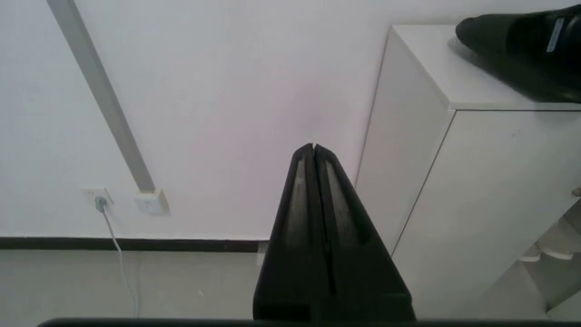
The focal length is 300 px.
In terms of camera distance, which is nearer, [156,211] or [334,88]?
[334,88]

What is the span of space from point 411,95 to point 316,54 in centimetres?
20.4

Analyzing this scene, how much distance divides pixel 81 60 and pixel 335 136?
19.68 inches

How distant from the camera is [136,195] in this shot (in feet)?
2.417

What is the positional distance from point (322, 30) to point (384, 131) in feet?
0.676

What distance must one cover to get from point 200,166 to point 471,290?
2.166 feet

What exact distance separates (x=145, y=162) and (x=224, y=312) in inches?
17.95

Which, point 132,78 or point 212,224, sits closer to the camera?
point 132,78

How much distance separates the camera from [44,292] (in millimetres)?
843

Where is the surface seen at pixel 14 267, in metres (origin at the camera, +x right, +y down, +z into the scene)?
(-0.826, 0.306, 0.883)

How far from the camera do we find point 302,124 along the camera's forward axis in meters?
0.625

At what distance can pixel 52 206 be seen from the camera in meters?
0.789

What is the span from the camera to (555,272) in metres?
0.678

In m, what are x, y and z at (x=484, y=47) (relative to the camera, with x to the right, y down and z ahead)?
(0.230, -0.139, 0.339)

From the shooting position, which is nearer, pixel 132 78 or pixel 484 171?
pixel 484 171

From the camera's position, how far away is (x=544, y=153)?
0.344 m

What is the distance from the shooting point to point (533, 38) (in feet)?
1.137

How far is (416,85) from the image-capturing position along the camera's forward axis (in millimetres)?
387

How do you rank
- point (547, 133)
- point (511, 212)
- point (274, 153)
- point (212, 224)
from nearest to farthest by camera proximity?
point (547, 133)
point (511, 212)
point (274, 153)
point (212, 224)

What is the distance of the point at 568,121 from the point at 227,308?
0.833 meters

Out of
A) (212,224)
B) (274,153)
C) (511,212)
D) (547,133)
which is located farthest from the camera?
(212,224)

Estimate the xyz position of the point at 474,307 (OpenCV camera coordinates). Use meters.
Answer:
(0.467, 0.352, 0.724)

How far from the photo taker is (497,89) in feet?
1.014
